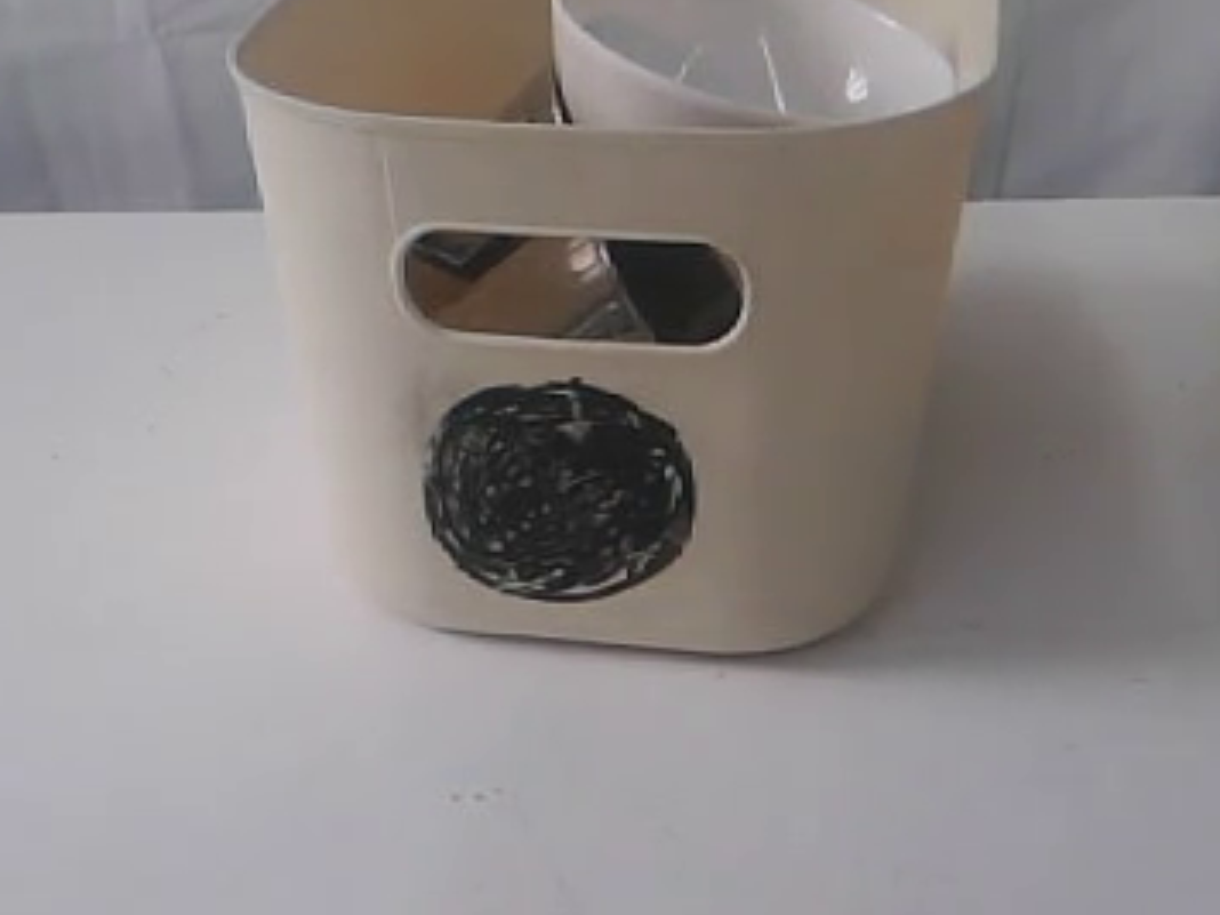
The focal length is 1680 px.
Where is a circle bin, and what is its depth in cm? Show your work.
Location: (594, 491)
Edges: (279, 267), (947, 267)
Size in pixels = 947 − 279 = 668 px
Actual size ≈ 15.4 cm
Depth = focal length × actual size ÷ size in pixels = 1680 × 15.4 ÷ 668 = 38.7 cm
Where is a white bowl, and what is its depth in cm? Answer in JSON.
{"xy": [669, 39], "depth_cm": 48.0}
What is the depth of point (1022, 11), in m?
0.718
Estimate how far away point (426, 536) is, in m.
0.424
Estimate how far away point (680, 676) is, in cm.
43.4
